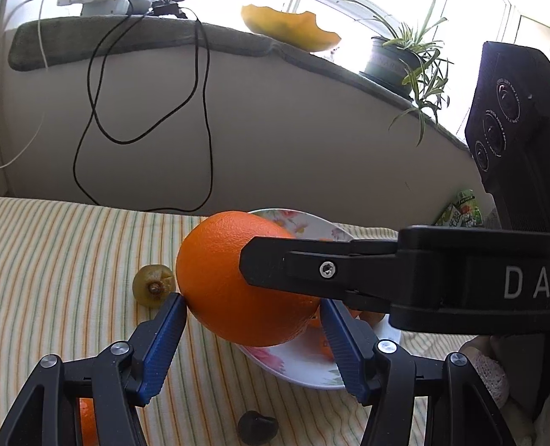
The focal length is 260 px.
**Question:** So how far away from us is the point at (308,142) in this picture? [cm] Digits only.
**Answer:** 45.3

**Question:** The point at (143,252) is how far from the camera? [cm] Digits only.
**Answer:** 20.1

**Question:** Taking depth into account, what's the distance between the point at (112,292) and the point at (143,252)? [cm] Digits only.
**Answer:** 4.8

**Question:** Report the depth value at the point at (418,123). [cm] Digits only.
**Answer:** 48.5

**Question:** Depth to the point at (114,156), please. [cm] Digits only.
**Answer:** 35.4

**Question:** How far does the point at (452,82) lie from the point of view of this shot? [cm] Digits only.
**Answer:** 125.1

